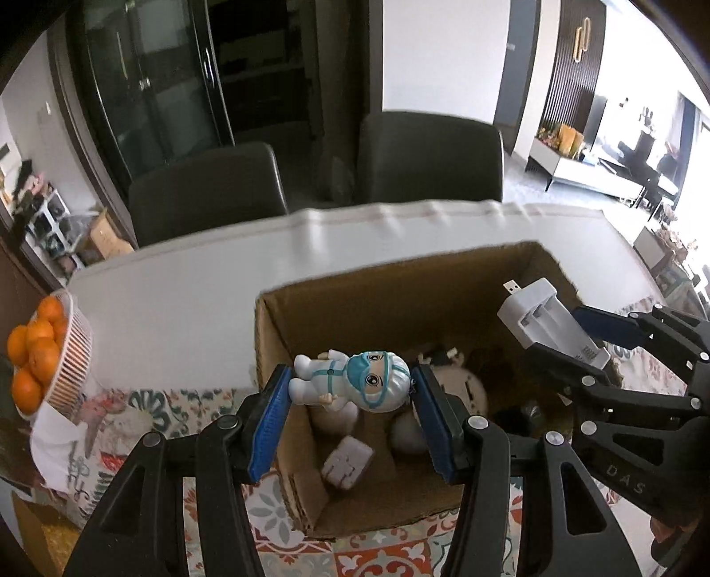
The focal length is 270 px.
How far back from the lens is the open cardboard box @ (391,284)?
191 millimetres.
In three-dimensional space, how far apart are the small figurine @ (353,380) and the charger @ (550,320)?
132 millimetres.
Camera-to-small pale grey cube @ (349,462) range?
192 millimetres.
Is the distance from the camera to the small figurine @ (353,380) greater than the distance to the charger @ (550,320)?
No.
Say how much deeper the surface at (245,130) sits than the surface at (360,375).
2388 millimetres.
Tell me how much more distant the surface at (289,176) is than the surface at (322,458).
1631 millimetres.
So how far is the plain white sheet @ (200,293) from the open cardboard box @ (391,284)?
310 millimetres.
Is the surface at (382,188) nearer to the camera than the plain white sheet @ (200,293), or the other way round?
The plain white sheet @ (200,293).
